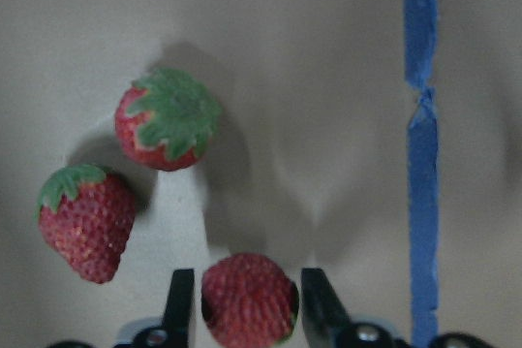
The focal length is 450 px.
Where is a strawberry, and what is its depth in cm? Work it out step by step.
Location: (86, 203)
Edges: (68, 263), (100, 167)
Size in the image = sqrt((100 - 68)^2 + (263 - 167)^2) = 101 px
Physical size ≈ 3.2 cm
Depth = focal length * physical size / size in the image = 450 * 3.2 / 101 = 14.3 cm
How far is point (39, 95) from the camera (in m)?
0.160
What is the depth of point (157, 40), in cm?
14.9
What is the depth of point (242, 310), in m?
0.141
